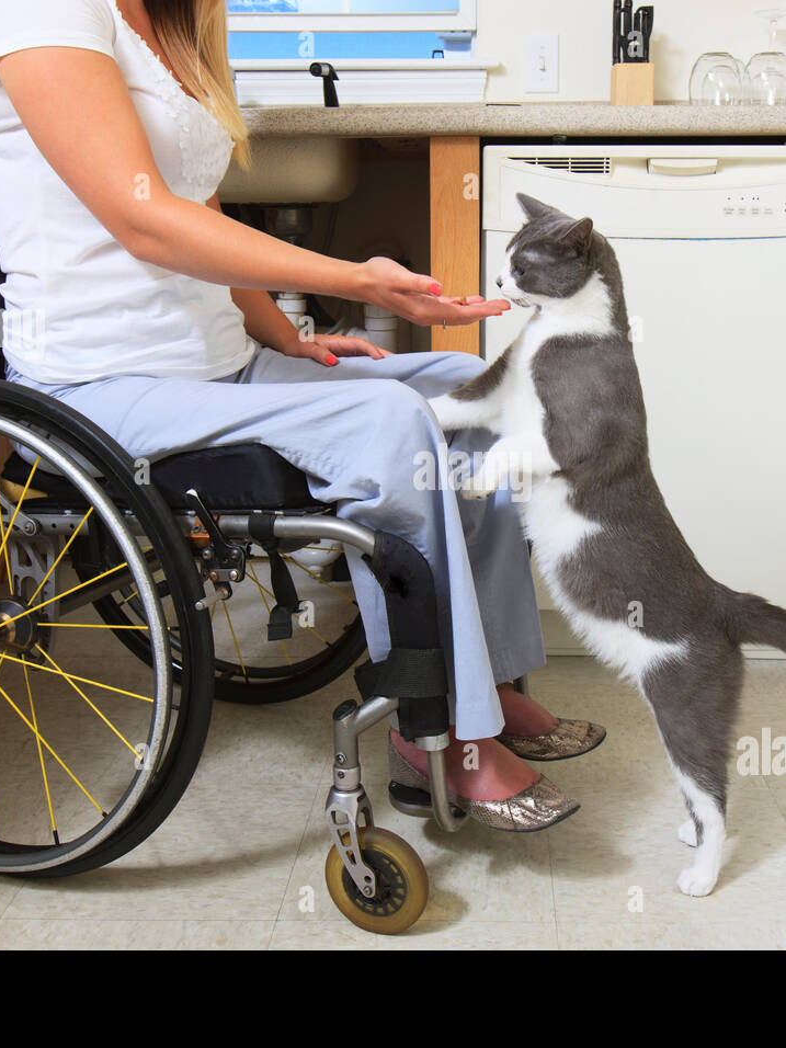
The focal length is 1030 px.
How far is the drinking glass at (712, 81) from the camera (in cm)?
212.7
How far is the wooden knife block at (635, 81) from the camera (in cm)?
212.3
